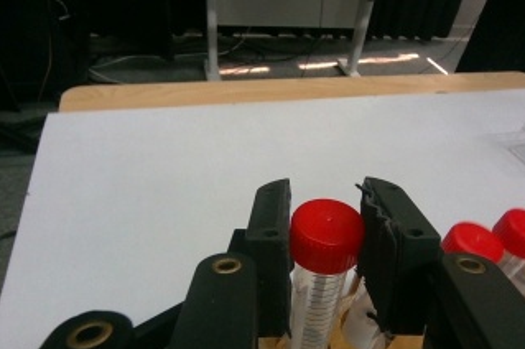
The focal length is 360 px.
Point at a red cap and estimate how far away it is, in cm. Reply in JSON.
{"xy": [328, 229], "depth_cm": 9.3}
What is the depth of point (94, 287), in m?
0.24
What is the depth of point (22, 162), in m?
1.19
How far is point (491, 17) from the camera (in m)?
1.38
